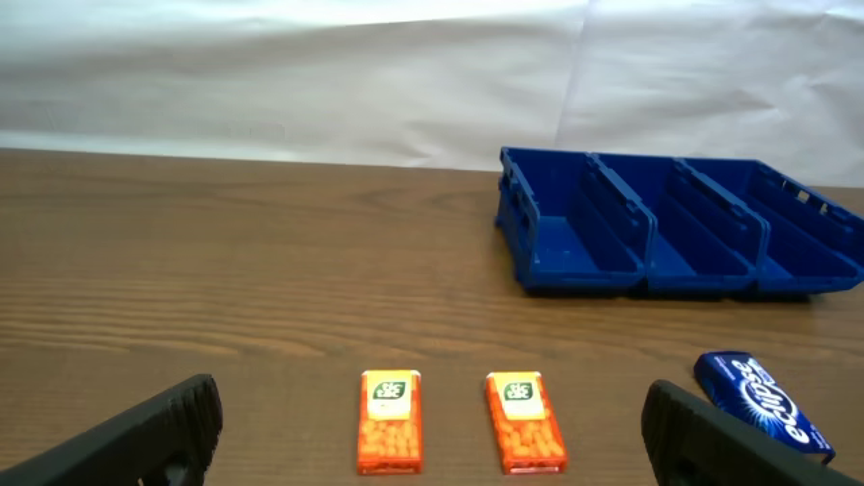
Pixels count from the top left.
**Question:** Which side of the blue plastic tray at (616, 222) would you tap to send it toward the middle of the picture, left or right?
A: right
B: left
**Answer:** A: right

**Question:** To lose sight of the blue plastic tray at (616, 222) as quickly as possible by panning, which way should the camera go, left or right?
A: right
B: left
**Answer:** B: left

